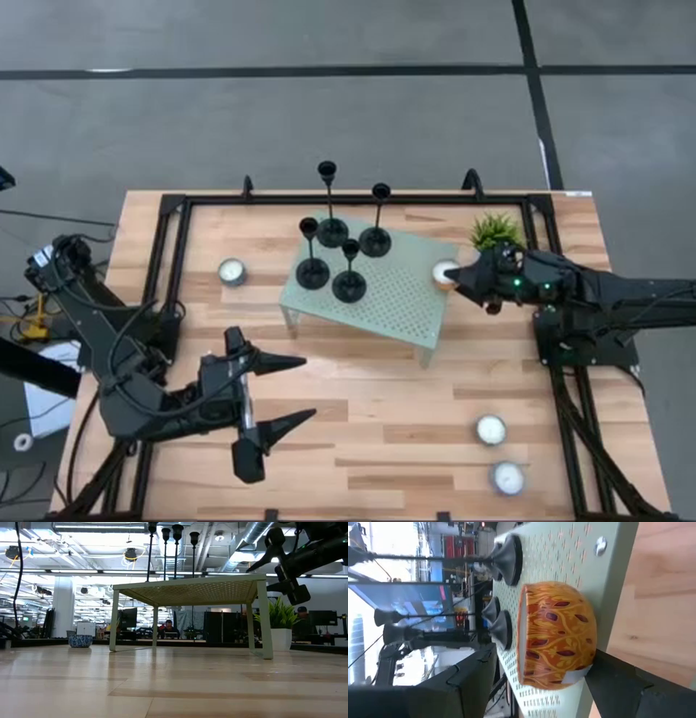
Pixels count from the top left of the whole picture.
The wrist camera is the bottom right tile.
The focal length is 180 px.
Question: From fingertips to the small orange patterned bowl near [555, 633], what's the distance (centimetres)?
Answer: About 3.4 centimetres.

